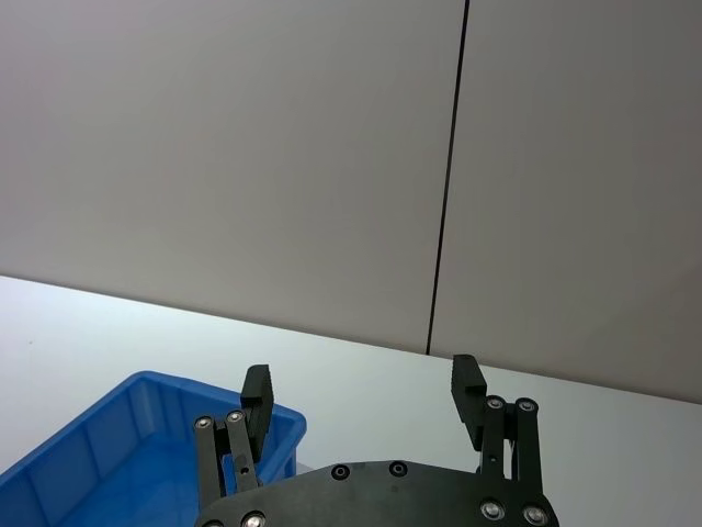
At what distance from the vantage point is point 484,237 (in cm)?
49.2

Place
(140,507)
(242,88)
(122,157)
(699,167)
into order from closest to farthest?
(140,507), (699,167), (242,88), (122,157)

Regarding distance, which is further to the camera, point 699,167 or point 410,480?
point 699,167

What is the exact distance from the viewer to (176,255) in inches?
25.04

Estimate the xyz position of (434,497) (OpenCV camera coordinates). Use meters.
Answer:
(0.021, 0.057, 0.104)

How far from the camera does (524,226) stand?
474 millimetres

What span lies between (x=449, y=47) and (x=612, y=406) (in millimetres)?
423

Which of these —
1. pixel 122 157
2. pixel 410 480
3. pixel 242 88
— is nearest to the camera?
pixel 410 480

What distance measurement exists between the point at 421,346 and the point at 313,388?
157 mm

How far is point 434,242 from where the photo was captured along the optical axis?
0.512 meters

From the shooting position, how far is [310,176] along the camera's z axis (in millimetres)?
528

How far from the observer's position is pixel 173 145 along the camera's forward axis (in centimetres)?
56.8

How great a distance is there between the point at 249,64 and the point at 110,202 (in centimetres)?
30.8

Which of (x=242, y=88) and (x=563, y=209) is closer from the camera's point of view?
(x=563, y=209)

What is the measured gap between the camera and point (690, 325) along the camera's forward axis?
0.456 metres

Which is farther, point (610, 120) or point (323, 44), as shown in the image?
point (323, 44)

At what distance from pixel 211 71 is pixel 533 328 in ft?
1.617

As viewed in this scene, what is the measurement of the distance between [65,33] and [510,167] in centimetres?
57.8

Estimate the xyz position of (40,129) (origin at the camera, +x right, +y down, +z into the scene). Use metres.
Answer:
(-0.449, -0.197, 0.621)

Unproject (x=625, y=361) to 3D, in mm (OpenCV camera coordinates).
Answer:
(318, 112, 492)

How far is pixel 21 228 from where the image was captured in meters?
0.711

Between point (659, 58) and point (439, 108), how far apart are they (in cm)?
19.8

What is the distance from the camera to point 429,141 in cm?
47.2
